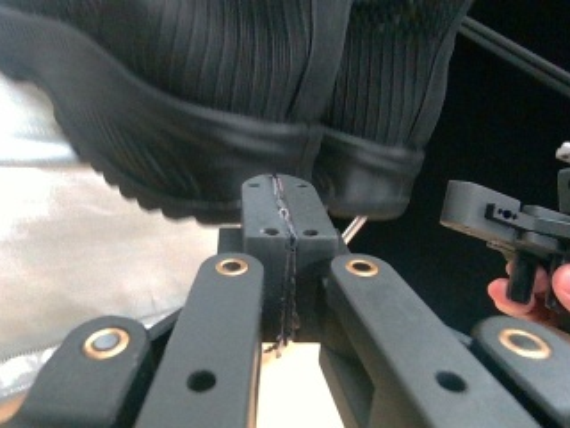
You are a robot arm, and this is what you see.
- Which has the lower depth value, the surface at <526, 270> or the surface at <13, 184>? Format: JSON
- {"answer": "surface at <526, 270>"}
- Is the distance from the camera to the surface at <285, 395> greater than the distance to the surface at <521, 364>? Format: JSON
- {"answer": true}
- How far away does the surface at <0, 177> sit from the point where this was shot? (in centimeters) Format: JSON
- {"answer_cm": 36.0}
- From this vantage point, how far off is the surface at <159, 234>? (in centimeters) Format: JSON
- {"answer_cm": 42.2}
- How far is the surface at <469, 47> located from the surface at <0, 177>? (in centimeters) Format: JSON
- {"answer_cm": 121.6}
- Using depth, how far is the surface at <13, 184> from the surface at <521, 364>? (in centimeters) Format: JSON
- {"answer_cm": 43.6}
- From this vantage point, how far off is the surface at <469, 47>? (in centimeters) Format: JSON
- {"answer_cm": 115.2}
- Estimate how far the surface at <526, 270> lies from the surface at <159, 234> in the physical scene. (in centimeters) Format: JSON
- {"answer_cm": 33.6}
